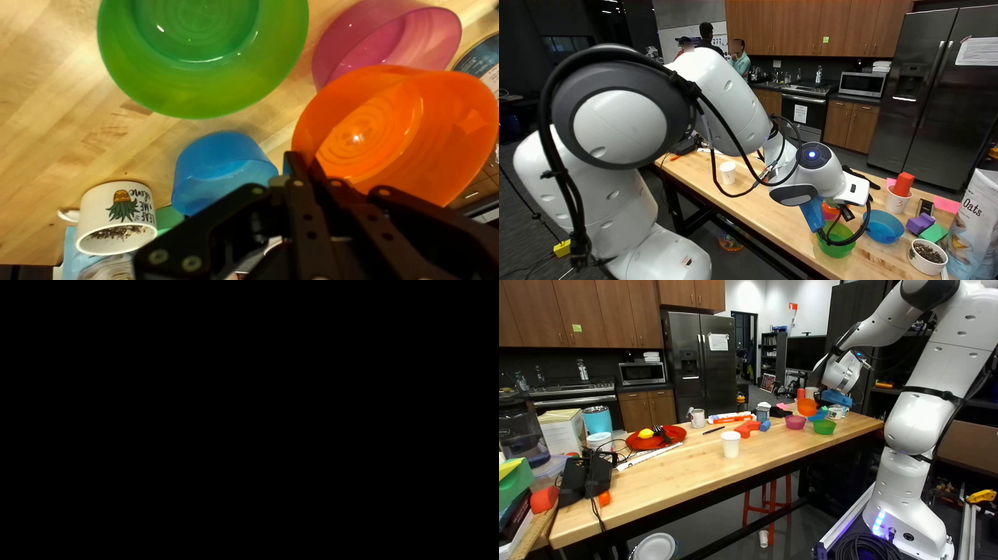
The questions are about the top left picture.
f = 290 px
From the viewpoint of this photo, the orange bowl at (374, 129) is 21 centimetres away.
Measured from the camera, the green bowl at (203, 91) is 22 centimetres away.
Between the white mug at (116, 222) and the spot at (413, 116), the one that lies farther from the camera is the white mug at (116, 222).
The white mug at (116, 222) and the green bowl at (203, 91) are 17 centimetres apart.
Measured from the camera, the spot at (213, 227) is 9 centimetres away.
